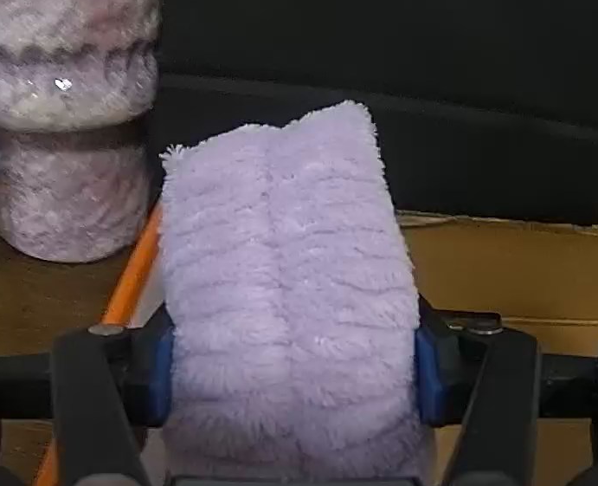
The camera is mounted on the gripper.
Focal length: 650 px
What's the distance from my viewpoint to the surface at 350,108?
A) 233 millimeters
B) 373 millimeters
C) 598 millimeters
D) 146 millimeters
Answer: D)
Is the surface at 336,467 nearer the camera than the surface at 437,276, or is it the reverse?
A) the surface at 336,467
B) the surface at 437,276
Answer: A)
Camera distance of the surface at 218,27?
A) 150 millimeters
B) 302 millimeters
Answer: B)
